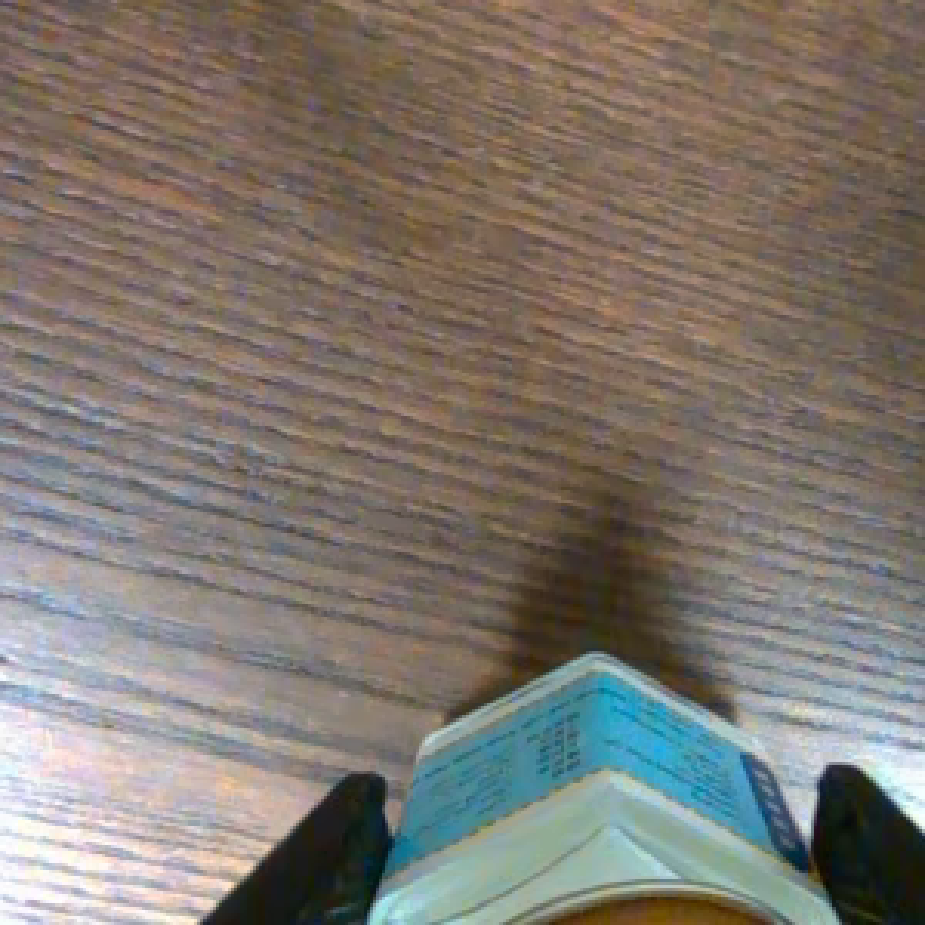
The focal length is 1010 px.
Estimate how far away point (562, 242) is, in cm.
10.5
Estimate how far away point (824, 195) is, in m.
0.106
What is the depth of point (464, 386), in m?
0.108
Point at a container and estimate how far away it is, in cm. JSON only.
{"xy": [599, 821], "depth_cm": 8.2}
